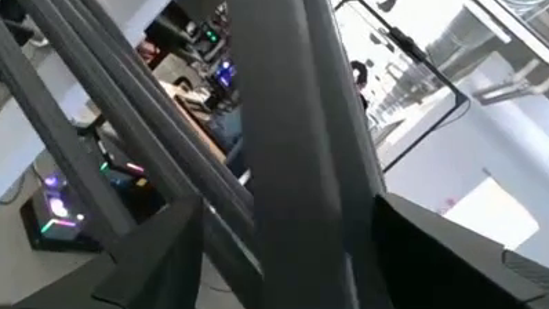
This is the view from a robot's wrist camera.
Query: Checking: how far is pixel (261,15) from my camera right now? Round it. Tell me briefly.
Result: The depth is 11 centimeters.
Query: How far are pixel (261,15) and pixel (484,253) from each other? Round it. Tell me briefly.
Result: I get 7 centimeters.
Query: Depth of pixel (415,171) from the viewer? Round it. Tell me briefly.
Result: Pixel (415,171) sits about 370 centimeters away.
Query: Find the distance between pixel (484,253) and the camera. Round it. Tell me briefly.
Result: Pixel (484,253) sits about 8 centimeters away.
